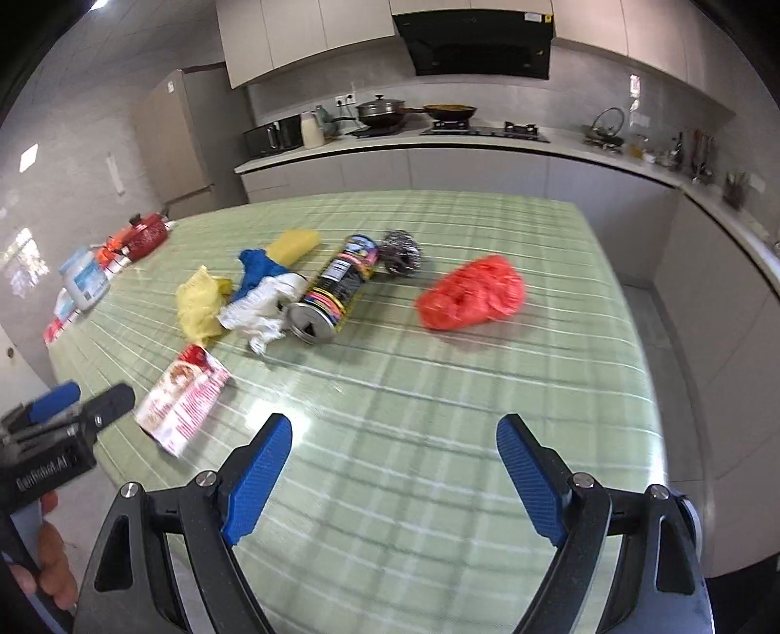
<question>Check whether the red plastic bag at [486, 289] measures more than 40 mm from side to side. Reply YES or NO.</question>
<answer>YES</answer>
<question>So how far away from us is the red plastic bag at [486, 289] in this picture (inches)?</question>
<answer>9.8 in</answer>
